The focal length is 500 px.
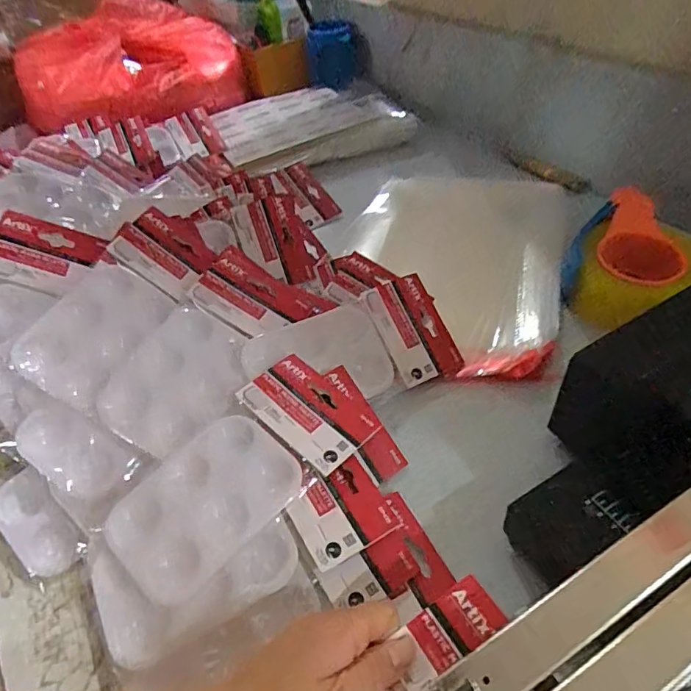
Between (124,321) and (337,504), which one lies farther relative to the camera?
(124,321)

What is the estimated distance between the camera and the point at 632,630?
23.4 cm

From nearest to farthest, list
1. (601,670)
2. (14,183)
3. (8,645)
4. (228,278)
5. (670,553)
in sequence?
1. (601,670)
2. (670,553)
3. (8,645)
4. (228,278)
5. (14,183)

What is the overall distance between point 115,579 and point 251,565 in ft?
0.289

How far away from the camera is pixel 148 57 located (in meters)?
0.852

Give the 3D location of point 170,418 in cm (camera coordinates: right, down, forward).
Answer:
(-13.3, 5.6, 38.0)

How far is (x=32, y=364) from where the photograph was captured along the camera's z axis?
0.387 metres

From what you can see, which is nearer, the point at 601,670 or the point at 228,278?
the point at 601,670

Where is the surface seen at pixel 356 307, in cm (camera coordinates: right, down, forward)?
(1.0, -3.5, 46.0)

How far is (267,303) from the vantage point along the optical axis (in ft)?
1.554

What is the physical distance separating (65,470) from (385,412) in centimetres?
25.7

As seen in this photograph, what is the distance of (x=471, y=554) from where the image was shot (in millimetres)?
365

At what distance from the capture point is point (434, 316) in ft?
1.582

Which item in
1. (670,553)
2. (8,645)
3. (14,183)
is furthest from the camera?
(14,183)

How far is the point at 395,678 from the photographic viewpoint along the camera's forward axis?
24.9 cm

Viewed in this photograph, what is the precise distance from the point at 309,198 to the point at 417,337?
0.285 metres

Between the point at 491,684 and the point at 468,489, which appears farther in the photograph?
the point at 468,489

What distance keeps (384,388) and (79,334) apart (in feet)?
0.851

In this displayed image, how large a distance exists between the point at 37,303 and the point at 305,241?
28.0 cm

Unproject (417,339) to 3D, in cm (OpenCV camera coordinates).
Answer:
(6.8, -0.6, 46.8)

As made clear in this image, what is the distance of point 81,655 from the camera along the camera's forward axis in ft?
1.128

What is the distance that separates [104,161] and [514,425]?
0.565m

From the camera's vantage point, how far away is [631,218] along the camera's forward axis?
1.595 feet
